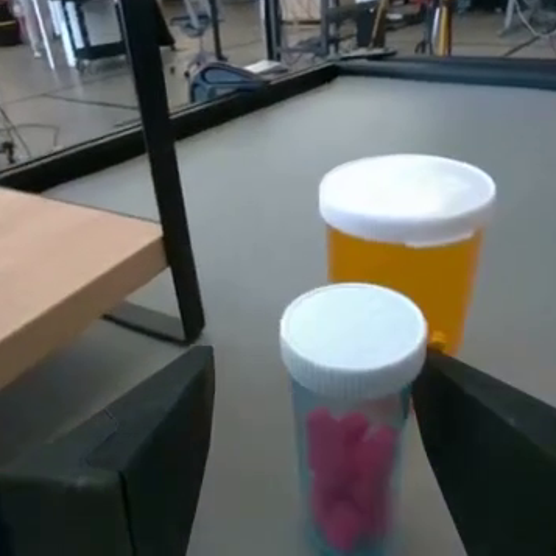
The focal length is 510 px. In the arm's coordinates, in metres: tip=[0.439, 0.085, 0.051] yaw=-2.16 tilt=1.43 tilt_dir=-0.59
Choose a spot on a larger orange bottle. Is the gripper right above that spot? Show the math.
Larger orange bottle: at (405, 251)
Going straight down, the gripper lands at: (315, 368)
Offset right in the image ≈ 0.023 m
Offset up in the image ≈ 0.024 m
Image right, in the arm's axes = (cos(yaw), sin(yaw)) = (cos(-2.16), sin(-2.16)) = (-0.556, -0.831)
Image up, in the arm's axes = (-sin(yaw), cos(yaw)) = (0.831, -0.556)
Move = offset right * image right + offset up * image up = 0.023 * (-0.556, -0.831) + 0.024 * (0.831, -0.556) = (0.007, -0.032) m
Goal = tip + move = (0.439, 0.085) + (0.007, -0.032) = (0.446, 0.053) m
Distance to move = sqrt(0.007^2 + (-0.032)^2) = 0.033 m
Lined up (within 0.02 m)? 0.033 >= 0.02, so no
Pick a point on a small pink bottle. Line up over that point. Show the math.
Small pink bottle: at (351, 424)
Going straight down, the gripper lands at: (315, 368)
Offset right in the image ≈ 0.005 m
Offset up in the image ≈ -0.020 m
Image right, in the arm's axes = (cos(yaw), sin(yaw)) = (cos(-2.16), sin(-2.16)) = (-0.556, -0.831)
Image up, in the arm's axes = (-sin(yaw), cos(yaw)) = (0.831, -0.556)
Move = offset right * image right + offset up * image up = 0.005 * (-0.556, -0.831) + (-0.020) * (0.831, -0.556) = (-0.019, 0.007) m
Goal = tip + move = (0.439, 0.085) + (-0.019, 0.007) = (0.420, 0.092) m
Distance to move = sqrt((-0.019)^2 + 0.007^2) = 0.02025 m
Lined up before the move (within 0.02 m)? 0.02025 >= 0.02, so no
